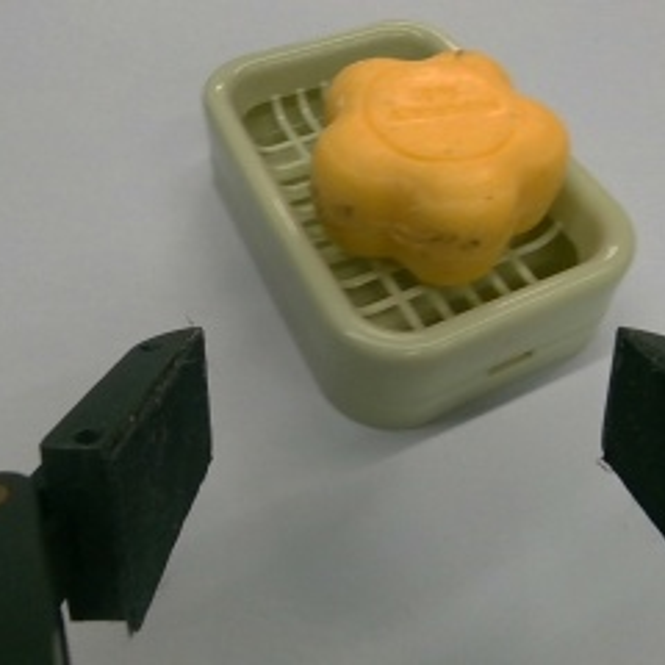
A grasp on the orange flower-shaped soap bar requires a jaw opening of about 5.8 cm.
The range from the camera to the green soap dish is 13.1 cm.
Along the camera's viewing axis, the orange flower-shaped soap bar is 13.3 cm out.
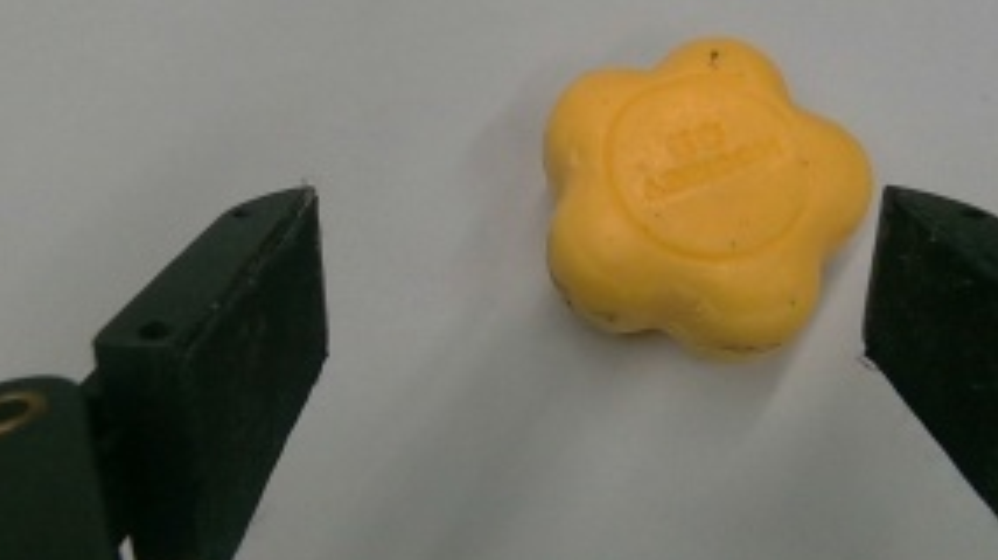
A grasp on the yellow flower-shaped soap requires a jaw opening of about 5.6 cm.
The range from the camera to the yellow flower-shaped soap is 13.9 cm.
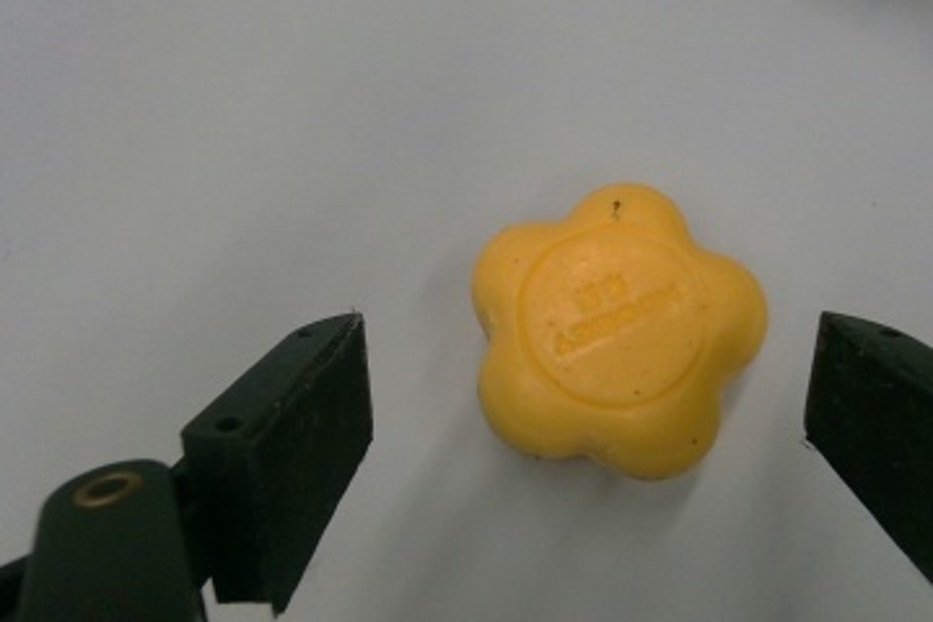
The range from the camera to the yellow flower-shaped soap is 11.4 cm.
